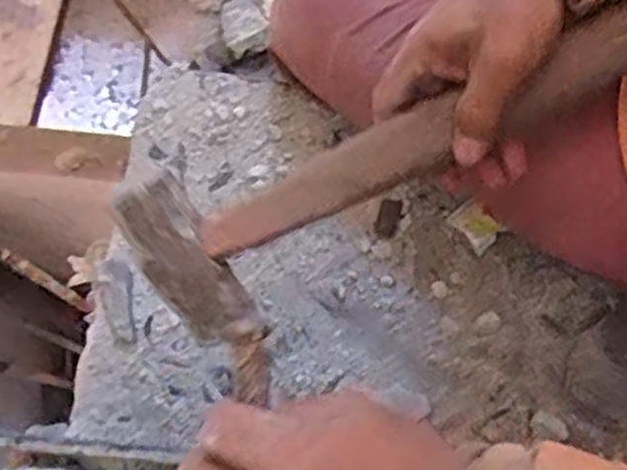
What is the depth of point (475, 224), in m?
0.575
